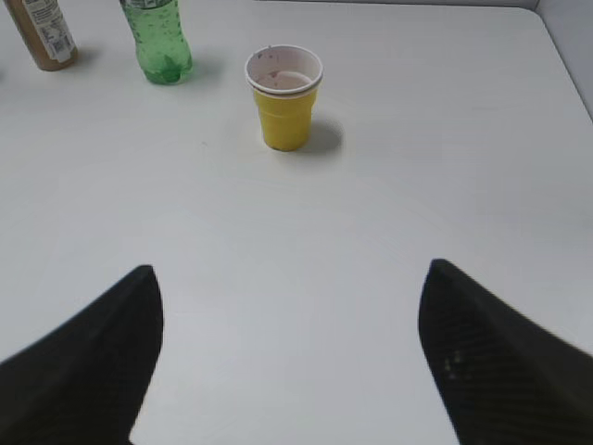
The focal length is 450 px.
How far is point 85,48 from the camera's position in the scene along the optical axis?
574 mm

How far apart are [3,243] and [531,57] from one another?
59.5cm

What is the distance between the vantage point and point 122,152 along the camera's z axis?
0.464 meters

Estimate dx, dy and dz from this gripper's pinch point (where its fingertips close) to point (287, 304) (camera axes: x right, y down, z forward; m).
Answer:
(-0.007, 0.053, 0.240)

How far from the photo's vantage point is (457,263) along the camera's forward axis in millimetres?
382

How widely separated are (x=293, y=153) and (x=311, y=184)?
0.149 feet

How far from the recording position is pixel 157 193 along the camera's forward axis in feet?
1.412

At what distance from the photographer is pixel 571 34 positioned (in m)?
0.543

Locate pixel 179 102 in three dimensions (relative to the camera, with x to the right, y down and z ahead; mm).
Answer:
(-133, -115, 510)

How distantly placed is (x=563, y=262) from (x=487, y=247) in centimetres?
6.0

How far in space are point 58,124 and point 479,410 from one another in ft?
1.668

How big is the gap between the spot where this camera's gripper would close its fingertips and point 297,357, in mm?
231

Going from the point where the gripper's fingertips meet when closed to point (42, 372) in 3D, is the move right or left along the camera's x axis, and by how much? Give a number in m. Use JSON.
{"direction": "left", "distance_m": 0.039}

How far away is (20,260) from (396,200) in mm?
330

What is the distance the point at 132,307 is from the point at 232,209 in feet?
1.056

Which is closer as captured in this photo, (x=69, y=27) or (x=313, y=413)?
(x=313, y=413)

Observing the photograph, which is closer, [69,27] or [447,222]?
[447,222]

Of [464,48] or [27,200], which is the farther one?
[464,48]

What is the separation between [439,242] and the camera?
394mm

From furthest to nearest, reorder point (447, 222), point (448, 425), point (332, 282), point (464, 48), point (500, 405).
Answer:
point (464, 48), point (447, 222), point (332, 282), point (448, 425), point (500, 405)

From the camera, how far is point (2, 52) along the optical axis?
0.572 meters

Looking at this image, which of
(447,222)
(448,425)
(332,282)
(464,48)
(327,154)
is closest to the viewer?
(448,425)

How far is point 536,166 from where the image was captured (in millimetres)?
444

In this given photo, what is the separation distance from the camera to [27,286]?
37.2cm

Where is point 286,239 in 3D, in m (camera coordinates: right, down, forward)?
(-0.010, 0.030, 0.397)

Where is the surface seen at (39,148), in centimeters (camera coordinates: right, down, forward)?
(-26.4, -5.8, 46.8)

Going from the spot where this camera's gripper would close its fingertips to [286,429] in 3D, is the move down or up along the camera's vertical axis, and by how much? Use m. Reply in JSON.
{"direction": "down", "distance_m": 0.125}
